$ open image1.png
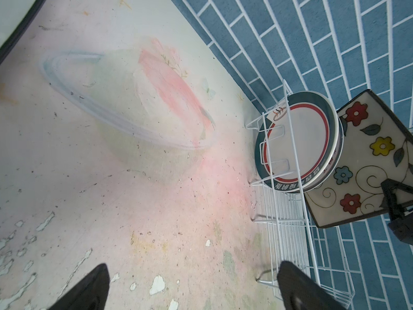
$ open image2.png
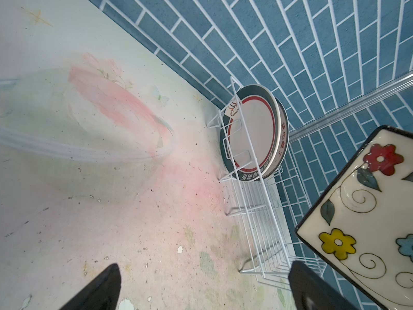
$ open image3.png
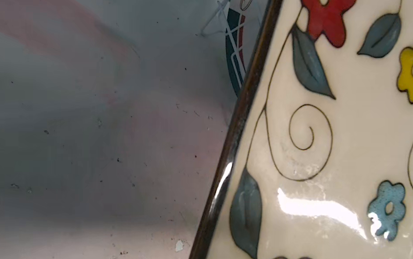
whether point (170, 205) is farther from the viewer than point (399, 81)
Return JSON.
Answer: {"result": true}
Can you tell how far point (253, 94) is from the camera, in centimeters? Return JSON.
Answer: {"result_cm": 12.0}
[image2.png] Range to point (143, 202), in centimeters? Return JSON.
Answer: {"result_cm": 25.3}
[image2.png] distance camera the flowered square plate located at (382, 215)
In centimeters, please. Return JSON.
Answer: {"result_cm": 26.8}
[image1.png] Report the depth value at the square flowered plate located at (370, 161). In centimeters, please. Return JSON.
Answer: {"result_cm": 33.6}
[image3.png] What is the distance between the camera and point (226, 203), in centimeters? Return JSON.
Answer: {"result_cm": 11.8}
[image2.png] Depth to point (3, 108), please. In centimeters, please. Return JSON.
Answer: {"result_cm": 18.0}
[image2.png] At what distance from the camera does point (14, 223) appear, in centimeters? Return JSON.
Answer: {"result_cm": 15.3}
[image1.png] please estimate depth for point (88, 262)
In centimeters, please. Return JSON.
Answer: {"result_cm": 15.0}
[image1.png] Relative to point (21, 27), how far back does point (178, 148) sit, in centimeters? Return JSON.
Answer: {"result_cm": 13.8}
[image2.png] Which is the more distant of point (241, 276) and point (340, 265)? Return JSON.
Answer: {"result": "point (241, 276)"}
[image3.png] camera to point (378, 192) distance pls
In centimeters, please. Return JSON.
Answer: {"result_cm": 15.2}
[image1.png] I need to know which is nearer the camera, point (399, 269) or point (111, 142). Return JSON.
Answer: {"result": "point (111, 142)"}
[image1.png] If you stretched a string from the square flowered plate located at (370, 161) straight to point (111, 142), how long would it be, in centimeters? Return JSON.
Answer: {"result_cm": 43.0}
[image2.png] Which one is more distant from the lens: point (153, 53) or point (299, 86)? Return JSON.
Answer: {"result": "point (299, 86)"}
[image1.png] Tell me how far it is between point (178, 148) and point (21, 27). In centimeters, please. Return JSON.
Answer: {"result_cm": 19.3}
